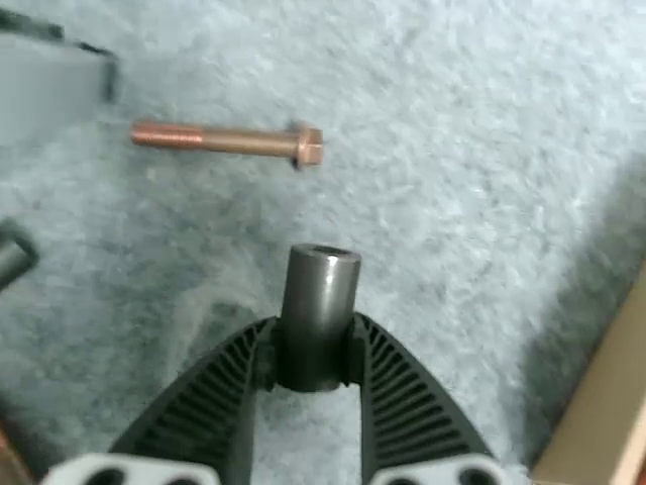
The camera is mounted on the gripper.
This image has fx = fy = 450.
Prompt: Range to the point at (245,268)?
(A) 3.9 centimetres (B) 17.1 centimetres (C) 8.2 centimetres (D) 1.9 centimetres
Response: (B) 17.1 centimetres

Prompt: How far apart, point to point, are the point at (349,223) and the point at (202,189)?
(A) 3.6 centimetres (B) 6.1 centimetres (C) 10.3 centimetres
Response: (B) 6.1 centimetres

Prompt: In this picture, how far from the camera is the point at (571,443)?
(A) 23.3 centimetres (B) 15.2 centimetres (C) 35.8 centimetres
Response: (B) 15.2 centimetres

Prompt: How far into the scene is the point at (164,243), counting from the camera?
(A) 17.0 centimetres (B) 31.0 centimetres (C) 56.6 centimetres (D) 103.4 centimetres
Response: (A) 17.0 centimetres

